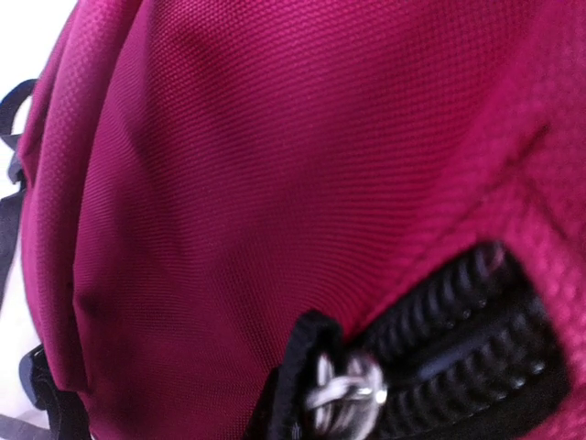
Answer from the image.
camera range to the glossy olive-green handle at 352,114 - Not in the image
3D distance between pixel 394,198 and pixel 199,26 - 68 mm
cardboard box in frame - No
pixel of the student bag - 229,183
